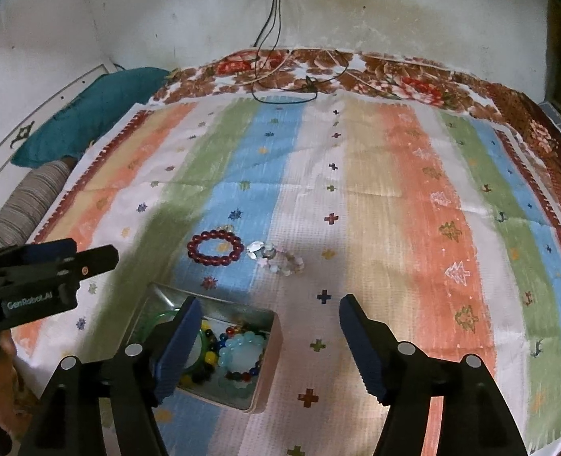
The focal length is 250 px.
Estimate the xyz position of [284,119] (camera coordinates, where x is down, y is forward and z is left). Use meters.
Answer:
(-0.253, 0.536, -0.010)

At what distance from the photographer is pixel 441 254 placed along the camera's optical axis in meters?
0.284

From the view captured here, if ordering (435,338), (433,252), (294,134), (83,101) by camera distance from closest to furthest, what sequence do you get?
(435,338) < (433,252) < (294,134) < (83,101)

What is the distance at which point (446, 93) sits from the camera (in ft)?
1.904

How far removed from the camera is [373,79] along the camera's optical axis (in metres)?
0.646

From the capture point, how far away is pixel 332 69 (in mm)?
698

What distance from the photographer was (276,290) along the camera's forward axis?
0.911 feet

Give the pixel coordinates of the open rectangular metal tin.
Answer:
(265, 383)

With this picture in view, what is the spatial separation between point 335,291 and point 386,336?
0.189 metres

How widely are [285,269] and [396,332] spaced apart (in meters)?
0.149

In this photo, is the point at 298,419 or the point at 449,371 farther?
the point at 298,419

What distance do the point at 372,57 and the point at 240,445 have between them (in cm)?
102.2

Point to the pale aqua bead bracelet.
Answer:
(244,349)

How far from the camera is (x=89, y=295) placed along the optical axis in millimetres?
279

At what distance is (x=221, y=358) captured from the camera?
22.7cm

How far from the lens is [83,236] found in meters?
0.366

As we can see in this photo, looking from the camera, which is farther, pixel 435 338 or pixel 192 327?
pixel 435 338

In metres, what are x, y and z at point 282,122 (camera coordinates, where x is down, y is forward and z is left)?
(-0.238, 0.524, -0.005)

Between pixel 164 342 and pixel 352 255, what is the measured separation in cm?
25.5
